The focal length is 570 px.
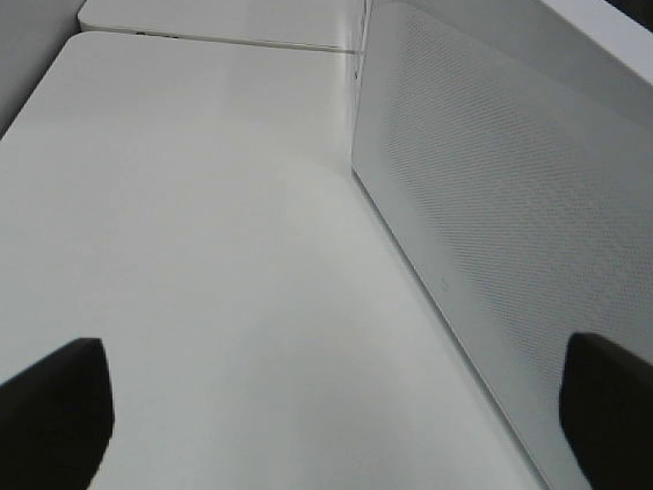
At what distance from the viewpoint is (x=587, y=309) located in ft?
0.912

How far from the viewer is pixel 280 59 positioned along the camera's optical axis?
647 mm

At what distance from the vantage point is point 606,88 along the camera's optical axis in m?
0.234

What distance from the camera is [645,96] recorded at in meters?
0.217

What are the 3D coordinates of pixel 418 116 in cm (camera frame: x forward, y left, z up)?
(38.8, -6.3, 8.8)

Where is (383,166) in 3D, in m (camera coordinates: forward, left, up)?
(0.465, -0.046, 0.064)

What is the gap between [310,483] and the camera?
1.121 feet

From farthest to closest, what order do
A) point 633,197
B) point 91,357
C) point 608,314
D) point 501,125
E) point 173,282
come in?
1. point 173,282
2. point 501,125
3. point 608,314
4. point 633,197
5. point 91,357

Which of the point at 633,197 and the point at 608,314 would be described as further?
the point at 608,314

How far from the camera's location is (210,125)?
564mm

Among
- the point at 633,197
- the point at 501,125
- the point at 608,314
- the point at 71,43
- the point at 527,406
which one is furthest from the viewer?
the point at 71,43

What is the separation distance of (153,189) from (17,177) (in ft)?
0.390

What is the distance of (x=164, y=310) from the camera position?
0.419 m

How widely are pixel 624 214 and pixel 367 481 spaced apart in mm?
210

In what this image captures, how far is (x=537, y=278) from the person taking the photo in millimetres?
308

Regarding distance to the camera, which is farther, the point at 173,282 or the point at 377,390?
the point at 173,282

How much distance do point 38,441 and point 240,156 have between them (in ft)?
1.500

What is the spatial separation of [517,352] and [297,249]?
0.191m

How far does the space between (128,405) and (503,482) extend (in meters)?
0.236

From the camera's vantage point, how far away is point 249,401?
0.375 m

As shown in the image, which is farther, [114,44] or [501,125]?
[114,44]

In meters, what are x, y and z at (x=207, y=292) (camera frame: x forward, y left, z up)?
(0.432, 0.089, -0.035)

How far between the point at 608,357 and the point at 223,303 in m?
0.345
